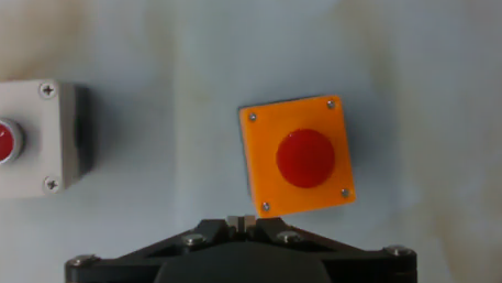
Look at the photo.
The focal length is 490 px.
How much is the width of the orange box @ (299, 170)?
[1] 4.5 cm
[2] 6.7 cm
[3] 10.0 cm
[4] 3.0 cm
2

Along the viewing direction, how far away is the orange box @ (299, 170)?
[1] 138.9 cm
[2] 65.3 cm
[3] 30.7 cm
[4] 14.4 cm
3

